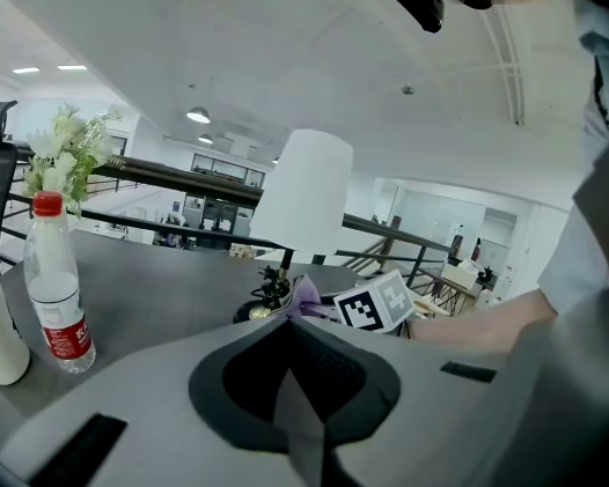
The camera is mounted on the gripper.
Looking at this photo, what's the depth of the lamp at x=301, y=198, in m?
0.234 m.

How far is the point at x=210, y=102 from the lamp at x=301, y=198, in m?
5.368 m.

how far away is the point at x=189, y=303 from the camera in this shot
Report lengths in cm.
32.4 cm.

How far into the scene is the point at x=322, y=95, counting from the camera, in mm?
2966 mm.

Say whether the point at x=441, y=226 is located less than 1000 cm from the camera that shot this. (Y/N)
Y.

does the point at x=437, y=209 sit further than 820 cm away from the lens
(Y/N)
N.

